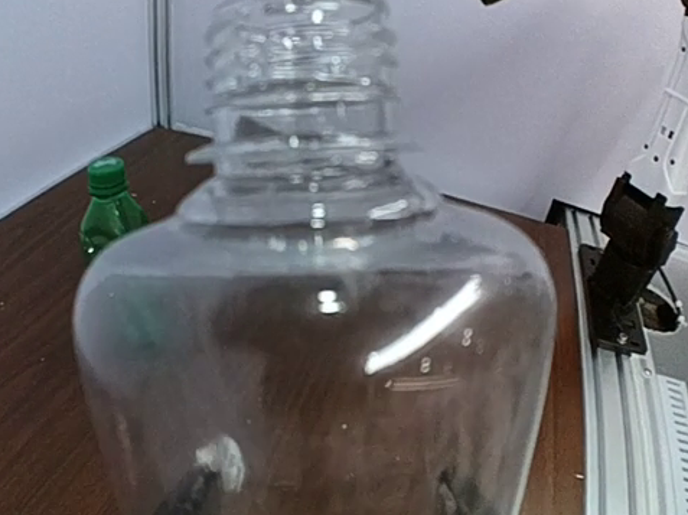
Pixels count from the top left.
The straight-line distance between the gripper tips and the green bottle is 305 mm.
